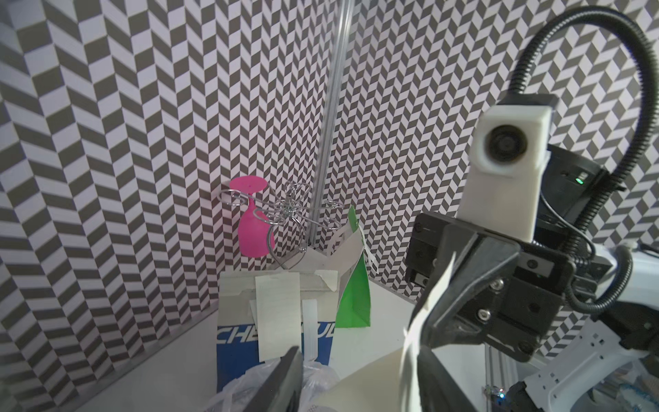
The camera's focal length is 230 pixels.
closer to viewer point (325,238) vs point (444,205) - Point (444,205).
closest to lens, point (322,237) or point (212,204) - Point (212,204).
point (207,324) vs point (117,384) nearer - Point (117,384).
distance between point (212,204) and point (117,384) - 36 centimeters.
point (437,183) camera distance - 70 centimeters.
